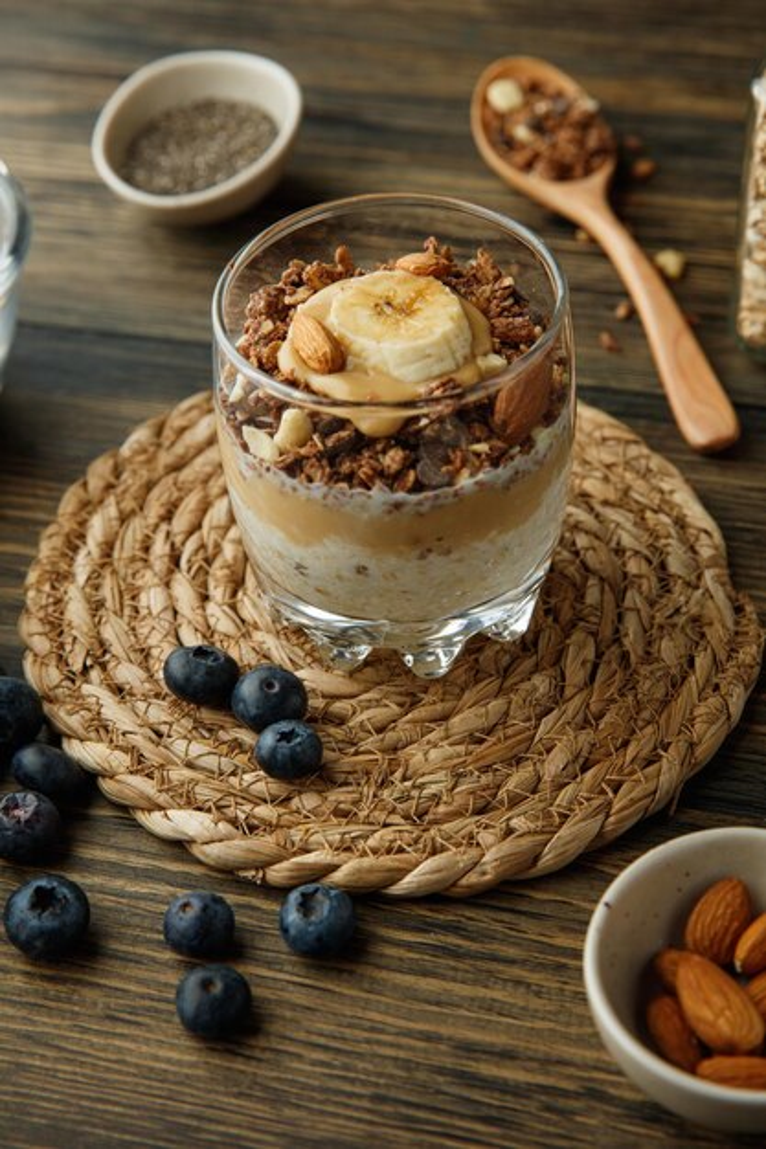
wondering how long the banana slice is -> 3.4 centimetres
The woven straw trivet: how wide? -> 17.6 centimetres
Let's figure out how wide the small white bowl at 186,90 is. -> 6.9 centimetres
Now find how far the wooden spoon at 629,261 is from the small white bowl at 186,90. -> 16.2 centimetres
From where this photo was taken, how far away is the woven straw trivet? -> 58.6 centimetres
